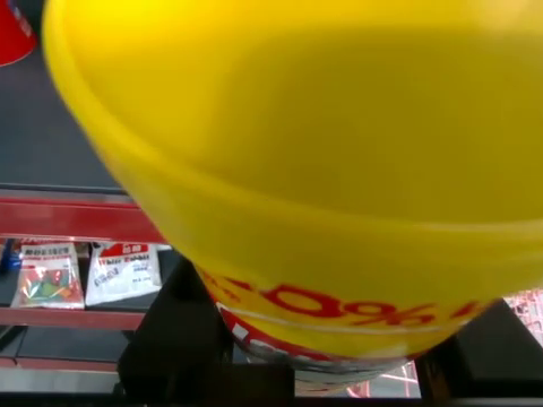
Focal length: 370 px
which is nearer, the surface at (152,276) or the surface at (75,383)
the surface at (152,276)
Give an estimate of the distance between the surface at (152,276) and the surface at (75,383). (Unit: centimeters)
65.0 centimetres
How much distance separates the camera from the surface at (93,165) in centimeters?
31.3 centimetres
